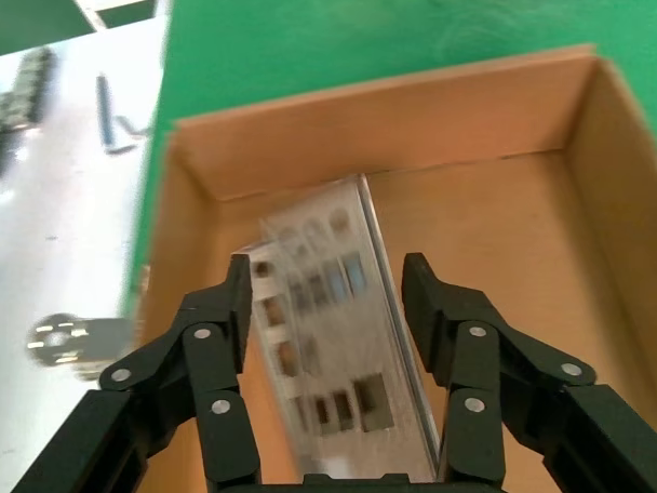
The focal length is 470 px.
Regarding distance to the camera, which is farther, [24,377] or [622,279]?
[24,377]

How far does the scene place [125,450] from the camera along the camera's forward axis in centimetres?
9.1

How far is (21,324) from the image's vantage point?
361 millimetres

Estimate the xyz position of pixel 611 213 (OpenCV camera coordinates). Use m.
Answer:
(0.111, -0.013, 0.192)

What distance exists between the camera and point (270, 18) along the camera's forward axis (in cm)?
31.2

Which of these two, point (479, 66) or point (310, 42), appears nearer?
point (479, 66)

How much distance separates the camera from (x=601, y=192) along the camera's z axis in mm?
198

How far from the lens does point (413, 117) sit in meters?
0.207

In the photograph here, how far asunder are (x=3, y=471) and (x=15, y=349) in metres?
0.091

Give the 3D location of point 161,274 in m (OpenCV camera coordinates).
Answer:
(-0.067, 0.011, 0.185)

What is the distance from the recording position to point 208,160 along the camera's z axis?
8.52 inches

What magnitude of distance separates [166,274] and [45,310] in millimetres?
244

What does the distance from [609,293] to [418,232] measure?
0.257ft

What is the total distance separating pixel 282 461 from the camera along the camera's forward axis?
0.178 m

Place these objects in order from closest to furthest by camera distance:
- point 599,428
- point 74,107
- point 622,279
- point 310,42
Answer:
point 599,428
point 622,279
point 310,42
point 74,107

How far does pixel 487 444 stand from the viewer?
0.084 m

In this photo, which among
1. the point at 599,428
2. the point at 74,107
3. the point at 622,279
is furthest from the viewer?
the point at 74,107

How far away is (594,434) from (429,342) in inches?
1.92

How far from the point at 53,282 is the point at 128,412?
1.119 feet

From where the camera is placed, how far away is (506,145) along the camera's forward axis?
0.737 feet

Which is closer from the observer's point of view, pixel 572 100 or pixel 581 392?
pixel 581 392

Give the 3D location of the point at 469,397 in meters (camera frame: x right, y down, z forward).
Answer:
(0.028, 0.030, 0.095)

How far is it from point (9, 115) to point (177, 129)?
1.309ft
